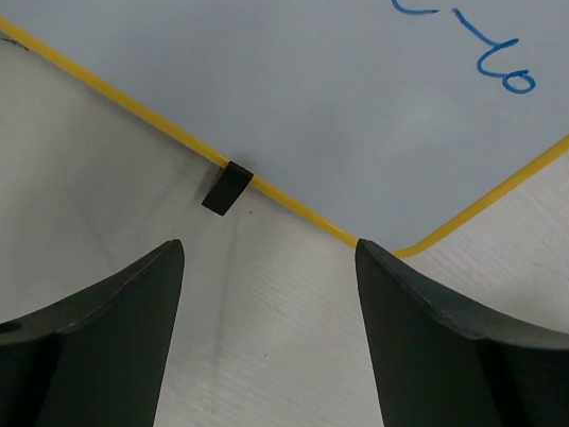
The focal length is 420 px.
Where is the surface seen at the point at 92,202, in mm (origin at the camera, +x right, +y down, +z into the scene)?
(-100, -6, 212)

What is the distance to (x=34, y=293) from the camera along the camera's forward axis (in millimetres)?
213

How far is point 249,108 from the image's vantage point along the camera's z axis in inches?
6.92

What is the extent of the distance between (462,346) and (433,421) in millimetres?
23

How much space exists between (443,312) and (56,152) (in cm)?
19.5

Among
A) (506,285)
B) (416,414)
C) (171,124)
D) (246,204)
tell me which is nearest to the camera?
(416,414)

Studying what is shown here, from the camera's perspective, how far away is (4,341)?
6.1cm

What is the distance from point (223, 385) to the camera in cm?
24.6

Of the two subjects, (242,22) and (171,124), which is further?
(171,124)

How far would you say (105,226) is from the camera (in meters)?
0.215

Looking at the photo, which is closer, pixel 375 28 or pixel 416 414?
pixel 416 414

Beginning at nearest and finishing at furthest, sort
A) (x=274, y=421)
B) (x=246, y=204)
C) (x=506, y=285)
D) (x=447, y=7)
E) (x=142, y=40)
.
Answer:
(x=447, y=7) < (x=142, y=40) < (x=246, y=204) < (x=274, y=421) < (x=506, y=285)

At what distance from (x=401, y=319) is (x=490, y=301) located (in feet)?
0.697

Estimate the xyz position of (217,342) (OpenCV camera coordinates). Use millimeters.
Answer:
(-39, 75, 241)

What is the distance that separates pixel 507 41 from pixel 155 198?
173mm

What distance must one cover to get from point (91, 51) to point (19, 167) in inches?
2.96

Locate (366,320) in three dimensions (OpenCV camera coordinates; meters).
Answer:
(0.027, 0.035, 0.139)

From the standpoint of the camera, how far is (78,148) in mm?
206

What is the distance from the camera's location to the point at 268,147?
0.186 meters

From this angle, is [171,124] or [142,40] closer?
[142,40]

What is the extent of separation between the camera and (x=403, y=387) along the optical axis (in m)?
0.100

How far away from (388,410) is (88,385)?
78 millimetres

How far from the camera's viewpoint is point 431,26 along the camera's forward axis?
0.146 m
